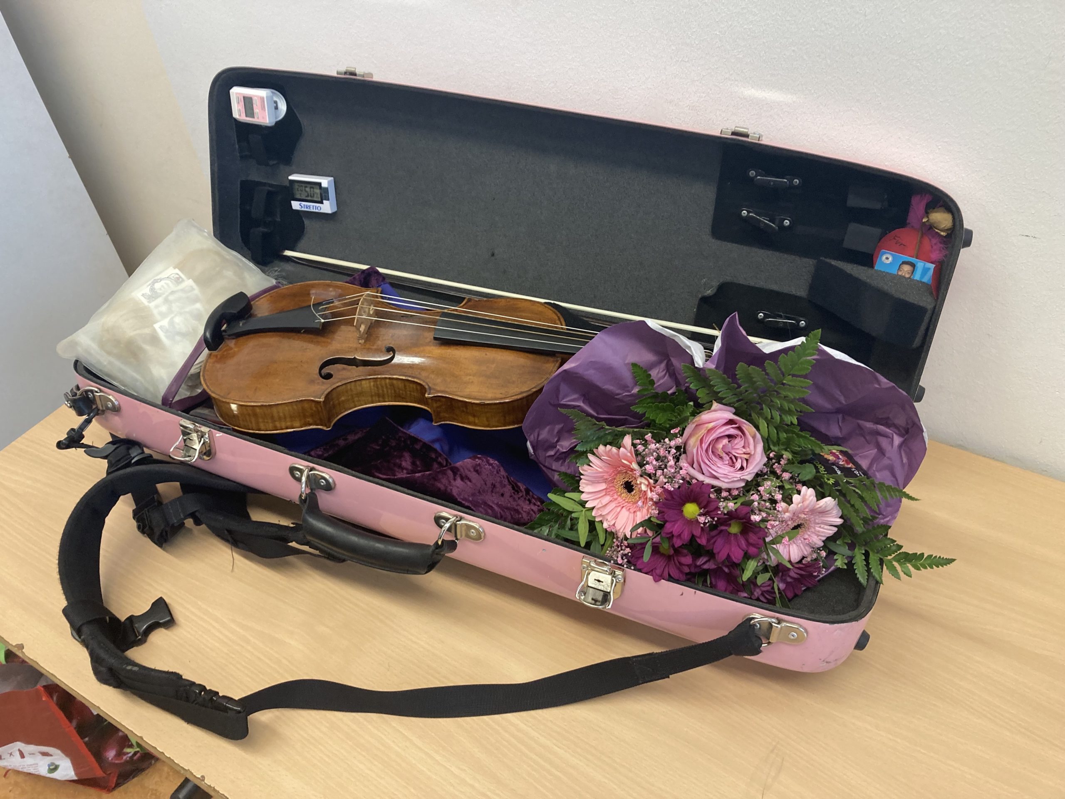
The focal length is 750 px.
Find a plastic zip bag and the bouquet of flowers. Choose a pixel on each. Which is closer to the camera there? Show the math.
Plastic zip bag: at (162, 313), depth ≈ 83.7 cm
Bouquet of flowers: at (727, 488), depth ≈ 57.1 cm
Compare the depths: 57.1 < 83.7
Answer: bouquet of flowers
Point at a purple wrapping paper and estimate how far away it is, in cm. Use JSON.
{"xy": [832, 400], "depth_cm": 61.1}
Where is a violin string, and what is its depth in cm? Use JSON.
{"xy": [444, 307], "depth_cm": 84.8}
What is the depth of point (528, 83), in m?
0.823
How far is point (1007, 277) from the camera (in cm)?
73.1
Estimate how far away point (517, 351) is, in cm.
77.5
